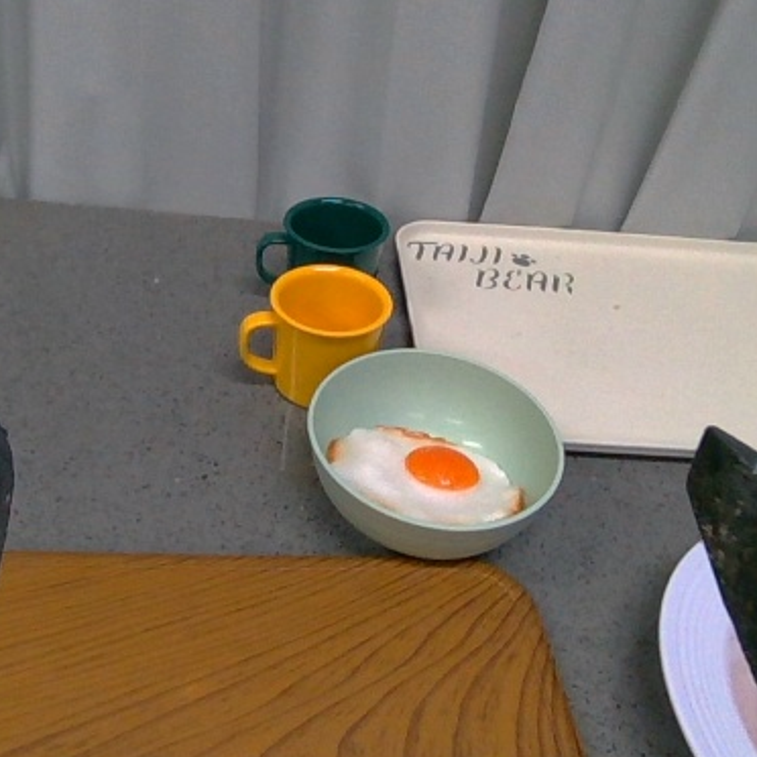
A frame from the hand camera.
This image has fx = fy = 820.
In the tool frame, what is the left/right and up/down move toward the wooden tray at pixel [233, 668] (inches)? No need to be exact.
It's 1 in left and 10 in down.
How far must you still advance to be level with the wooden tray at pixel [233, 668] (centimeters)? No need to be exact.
15 cm in the pointing direction.
